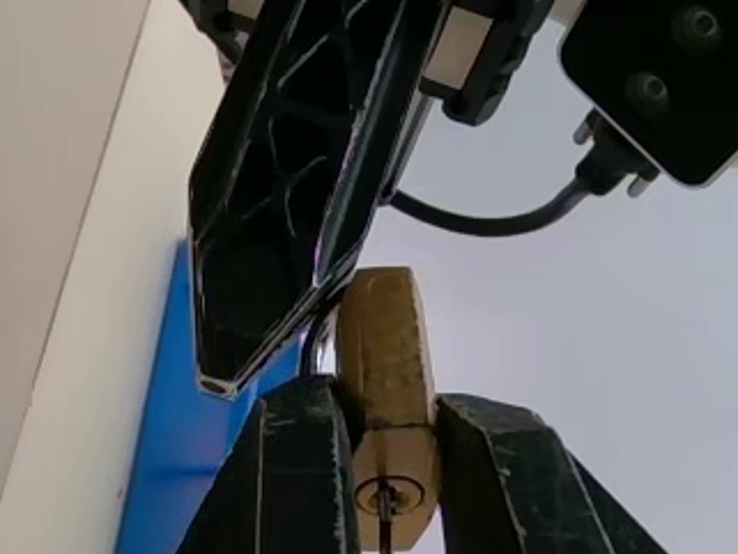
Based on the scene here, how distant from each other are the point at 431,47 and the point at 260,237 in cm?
4.4

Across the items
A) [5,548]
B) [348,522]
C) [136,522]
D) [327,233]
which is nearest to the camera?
[348,522]

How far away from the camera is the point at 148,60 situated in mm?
495

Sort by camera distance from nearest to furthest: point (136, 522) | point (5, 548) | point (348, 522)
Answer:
point (348, 522) → point (5, 548) → point (136, 522)

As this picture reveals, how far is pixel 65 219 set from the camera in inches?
14.81

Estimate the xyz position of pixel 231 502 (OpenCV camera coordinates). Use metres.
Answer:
(-0.011, 0.018, 0.071)

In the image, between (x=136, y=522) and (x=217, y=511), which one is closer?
(x=217, y=511)

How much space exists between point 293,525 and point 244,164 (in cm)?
7.2

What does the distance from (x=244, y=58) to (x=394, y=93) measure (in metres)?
0.023

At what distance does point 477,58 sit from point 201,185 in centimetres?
5.5

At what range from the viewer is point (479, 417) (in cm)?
9.5

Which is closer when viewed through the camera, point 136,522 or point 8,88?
point 8,88

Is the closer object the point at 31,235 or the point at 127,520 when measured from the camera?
the point at 31,235

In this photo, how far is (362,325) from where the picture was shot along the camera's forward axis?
0.358ft

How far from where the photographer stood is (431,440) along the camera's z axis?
0.325 feet

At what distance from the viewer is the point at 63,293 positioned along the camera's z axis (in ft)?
1.206

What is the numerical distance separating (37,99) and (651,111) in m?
0.252

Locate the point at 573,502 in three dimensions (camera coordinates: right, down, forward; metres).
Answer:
(0.017, 0.019, 0.075)

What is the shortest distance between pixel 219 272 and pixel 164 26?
0.432 metres

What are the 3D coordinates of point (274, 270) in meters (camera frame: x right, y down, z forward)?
(-0.013, -0.001, 0.125)

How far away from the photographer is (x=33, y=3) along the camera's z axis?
34.7 centimetres

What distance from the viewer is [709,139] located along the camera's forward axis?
6.88 inches

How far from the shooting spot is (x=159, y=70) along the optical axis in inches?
20.24
